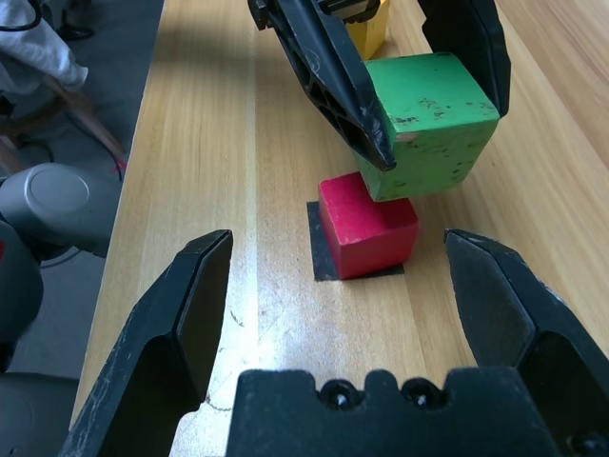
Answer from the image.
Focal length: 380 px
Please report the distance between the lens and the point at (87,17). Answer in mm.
2067 mm
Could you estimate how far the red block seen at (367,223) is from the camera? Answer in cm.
18.1 cm
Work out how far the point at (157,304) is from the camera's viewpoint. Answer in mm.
86 mm
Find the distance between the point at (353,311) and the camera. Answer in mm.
196 mm
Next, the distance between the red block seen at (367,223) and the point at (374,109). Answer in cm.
6.6 cm
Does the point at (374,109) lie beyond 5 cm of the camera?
yes
